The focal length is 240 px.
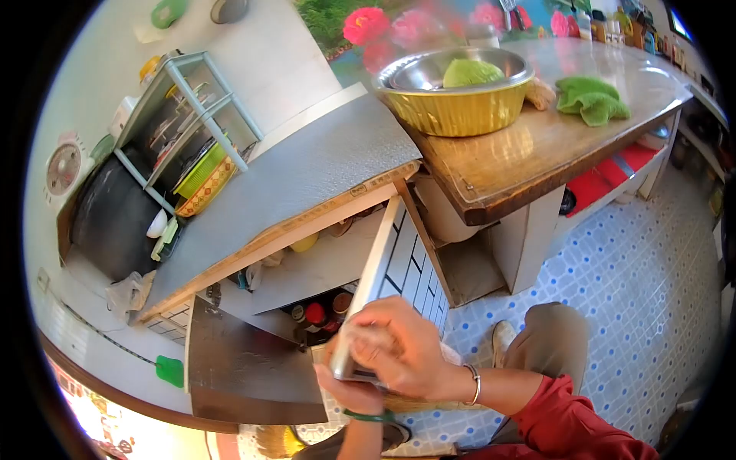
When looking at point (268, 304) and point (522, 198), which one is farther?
point (268, 304)

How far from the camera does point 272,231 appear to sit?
1.096ft

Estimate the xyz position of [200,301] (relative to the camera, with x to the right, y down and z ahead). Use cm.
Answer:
(-52.0, 20.6, 49.3)

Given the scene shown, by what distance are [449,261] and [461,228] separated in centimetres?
42.0

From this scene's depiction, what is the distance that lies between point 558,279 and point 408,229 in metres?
0.775

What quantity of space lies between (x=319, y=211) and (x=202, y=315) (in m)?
0.501

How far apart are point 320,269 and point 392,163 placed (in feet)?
1.682

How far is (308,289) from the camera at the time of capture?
0.696 m

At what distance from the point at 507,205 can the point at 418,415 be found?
81.2cm

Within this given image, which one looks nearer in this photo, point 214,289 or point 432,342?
point 432,342

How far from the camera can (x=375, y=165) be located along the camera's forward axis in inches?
12.67

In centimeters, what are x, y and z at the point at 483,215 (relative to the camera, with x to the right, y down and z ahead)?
(11.1, -1.5, 24.2)

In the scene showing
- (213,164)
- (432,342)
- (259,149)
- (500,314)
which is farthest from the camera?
(500,314)

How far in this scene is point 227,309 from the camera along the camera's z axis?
0.593m

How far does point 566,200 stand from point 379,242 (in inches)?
21.55

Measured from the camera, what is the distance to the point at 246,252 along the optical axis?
1.135ft

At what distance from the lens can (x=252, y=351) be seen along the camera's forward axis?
0.587 metres

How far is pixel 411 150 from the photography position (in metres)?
0.315

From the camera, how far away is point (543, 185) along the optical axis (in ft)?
0.757

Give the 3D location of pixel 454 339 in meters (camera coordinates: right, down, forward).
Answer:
(0.265, 0.411, 0.781)

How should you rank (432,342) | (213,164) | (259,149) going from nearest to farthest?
(432,342), (213,164), (259,149)

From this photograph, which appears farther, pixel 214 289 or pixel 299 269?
pixel 299 269

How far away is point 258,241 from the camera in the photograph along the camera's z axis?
1.115ft
